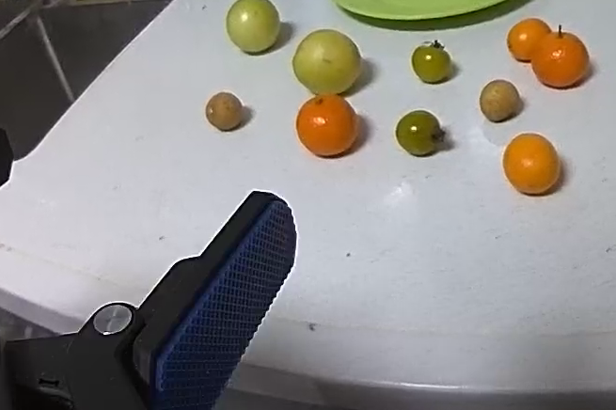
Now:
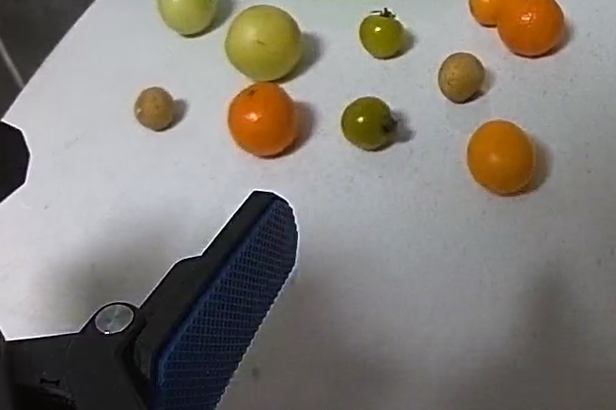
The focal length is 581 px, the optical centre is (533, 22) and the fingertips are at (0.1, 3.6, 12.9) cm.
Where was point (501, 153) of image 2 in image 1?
[533, 159]
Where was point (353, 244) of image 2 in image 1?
[402, 231]
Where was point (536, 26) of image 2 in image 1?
[565, 62]
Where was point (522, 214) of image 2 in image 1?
[547, 211]
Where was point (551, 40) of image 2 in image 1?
[577, 74]
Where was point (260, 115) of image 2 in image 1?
[328, 120]
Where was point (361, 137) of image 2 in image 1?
[413, 144]
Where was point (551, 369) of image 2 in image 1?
[563, 333]
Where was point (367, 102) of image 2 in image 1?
[420, 115]
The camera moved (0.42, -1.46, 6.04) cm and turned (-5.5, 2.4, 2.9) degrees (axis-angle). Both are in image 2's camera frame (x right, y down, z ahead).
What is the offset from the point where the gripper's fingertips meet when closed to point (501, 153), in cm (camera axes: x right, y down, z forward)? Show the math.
Same point in image 1: (533, 159)
Lens distortion: small
Corrected for the turn = (533, 159) rotated by (5.5, -2.4, -2.9) degrees = (514, 102)
Disparity in y = 102 - 153 = -51 px
Pixels from centre = 102 - 22 = 80 px
Depth = (focal length * move down - pixels from centre * move ahead) / disparity = (581 * (-1.46) - 80 * 6.04) / (-51) = (-848.26 - 483.2) / (-51) = -1331.46 / (-51) = 26.1 cm
Right of the camera = (x - centre x) * depth / focal length = (501 - 533) * 26.1 / 581 = -1.4 cm
Down from the camera = (y - centre y) * depth / focal length = (153 - 22) * 26.1 / 581 = 5.9 cm
Offset = (right, down, depth) - fingertips = (-1.4, 5.9, 26.1) - (0.1, 3.6, 12.9) = (-1.5, 2.3, 13.2) cm
Between the fingers? no
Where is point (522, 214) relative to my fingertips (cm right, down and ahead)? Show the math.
Same point in image 1: (547, 211)
Lens distortion: small
Corrected for the turn = (547, 211) rotated by (5.5, -2.4, -2.9) degrees = (531, 151)
Disparity in y = 151 - 214 = -63 px
Pixels from centre = 151 - 22 = 129 px
Depth = (focal length * move down - pixels from centre * move ahead) / disparity = (581 * (-1.46) - 129 * 6.04) / (-63) = (-848.26 - 779.16) / (-63) = -1627.42 / (-63) = 25.8 cm
Right of the camera ≈ -0.5 cm
Down from the camera ≈ 8.9 cm
Offset = (right, down, depth) - fingertips = (-0.5, 8.9, 25.8) - (0.1, 3.6, 12.9) = (-0.6, 5.3, 12.9) cm
Between the fingers? no
